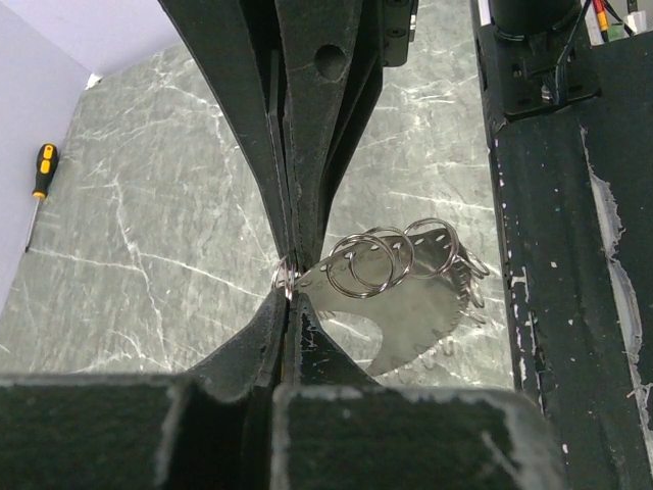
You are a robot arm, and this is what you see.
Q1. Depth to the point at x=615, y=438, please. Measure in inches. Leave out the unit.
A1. 10.2

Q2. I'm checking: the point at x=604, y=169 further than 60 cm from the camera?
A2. No.

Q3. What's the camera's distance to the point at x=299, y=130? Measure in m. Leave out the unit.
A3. 0.122

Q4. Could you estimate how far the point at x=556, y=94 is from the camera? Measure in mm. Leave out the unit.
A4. 351

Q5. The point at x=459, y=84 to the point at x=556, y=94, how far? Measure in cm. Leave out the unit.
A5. 8.9

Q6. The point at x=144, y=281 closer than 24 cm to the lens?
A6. No.

